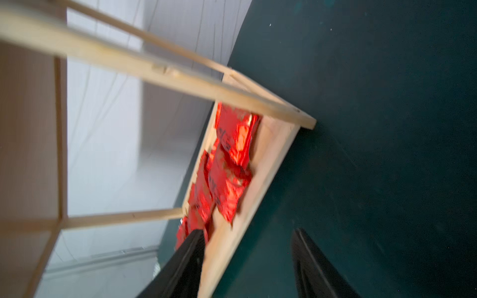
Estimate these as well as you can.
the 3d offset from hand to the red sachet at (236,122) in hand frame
Left: 0.9 cm / up: 2.9 cm / forward: 10.7 cm.
